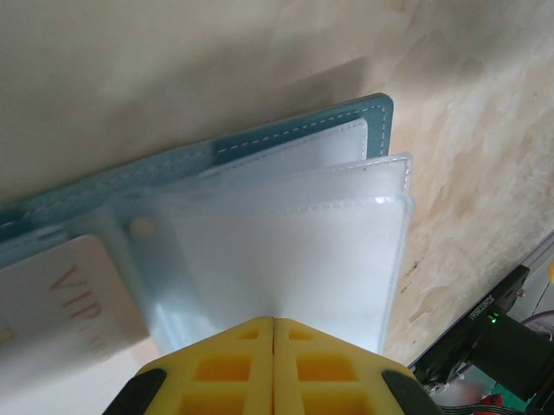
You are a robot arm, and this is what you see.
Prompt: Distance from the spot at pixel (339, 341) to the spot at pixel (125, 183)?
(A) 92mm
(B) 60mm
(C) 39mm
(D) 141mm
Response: B

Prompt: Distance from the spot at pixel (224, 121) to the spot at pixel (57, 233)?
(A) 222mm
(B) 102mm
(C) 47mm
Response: C

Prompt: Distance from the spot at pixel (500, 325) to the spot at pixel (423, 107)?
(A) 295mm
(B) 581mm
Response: A

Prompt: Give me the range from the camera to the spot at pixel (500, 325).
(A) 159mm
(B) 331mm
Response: B

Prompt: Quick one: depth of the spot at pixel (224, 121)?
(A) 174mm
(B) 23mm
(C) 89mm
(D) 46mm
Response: C

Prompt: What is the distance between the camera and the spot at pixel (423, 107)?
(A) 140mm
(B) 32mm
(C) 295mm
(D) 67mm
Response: A

